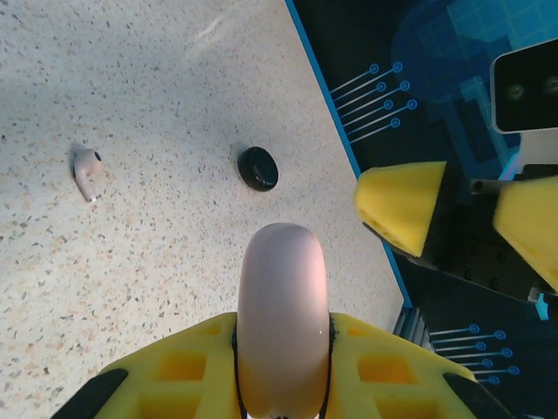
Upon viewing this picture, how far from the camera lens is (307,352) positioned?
0.066 metres

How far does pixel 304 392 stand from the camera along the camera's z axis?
6.7 centimetres

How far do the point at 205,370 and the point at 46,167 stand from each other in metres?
0.190

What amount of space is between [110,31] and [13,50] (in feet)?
0.272

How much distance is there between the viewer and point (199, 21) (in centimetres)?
37.6

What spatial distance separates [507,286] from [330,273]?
27.6 cm

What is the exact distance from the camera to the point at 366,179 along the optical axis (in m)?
0.178

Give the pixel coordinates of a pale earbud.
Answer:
(85, 170)

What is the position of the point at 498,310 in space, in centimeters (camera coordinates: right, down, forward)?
(40.8, 18.8, 62.5)

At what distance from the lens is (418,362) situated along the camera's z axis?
2.55 inches

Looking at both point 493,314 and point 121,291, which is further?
point 493,314

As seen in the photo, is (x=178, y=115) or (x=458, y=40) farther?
(x=458, y=40)

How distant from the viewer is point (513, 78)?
0.176m

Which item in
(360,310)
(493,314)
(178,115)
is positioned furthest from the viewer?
(493,314)

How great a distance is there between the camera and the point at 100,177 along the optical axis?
22.3 centimetres

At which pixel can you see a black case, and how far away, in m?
[258,168], 0.345 m

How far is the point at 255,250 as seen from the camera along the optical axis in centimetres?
7.7

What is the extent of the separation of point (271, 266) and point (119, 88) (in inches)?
9.67

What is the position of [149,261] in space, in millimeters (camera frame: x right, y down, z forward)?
(-89, 36, 234)
